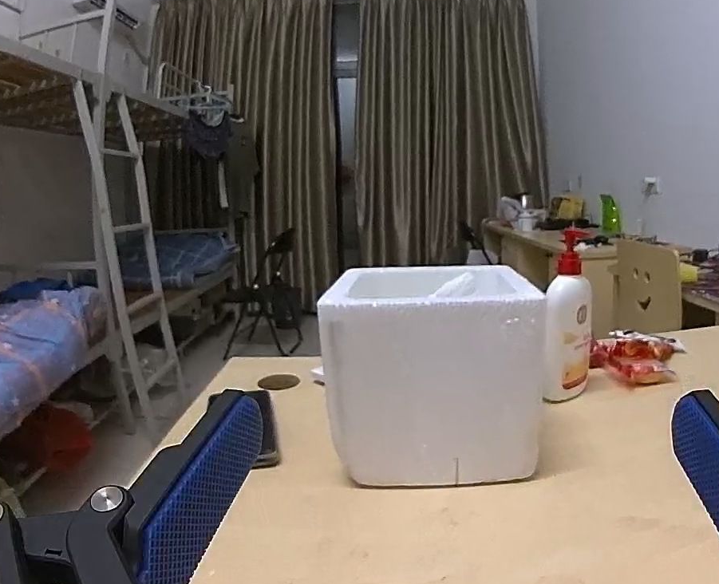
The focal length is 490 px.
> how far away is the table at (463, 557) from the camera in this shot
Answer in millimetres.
300 millimetres.
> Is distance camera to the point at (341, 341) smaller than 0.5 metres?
Yes.
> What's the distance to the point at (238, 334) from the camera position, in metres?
3.427 metres.
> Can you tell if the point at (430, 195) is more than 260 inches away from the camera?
No.
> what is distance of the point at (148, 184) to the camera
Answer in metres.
3.909 metres.
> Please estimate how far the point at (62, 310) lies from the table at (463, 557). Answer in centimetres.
151.6 centimetres.
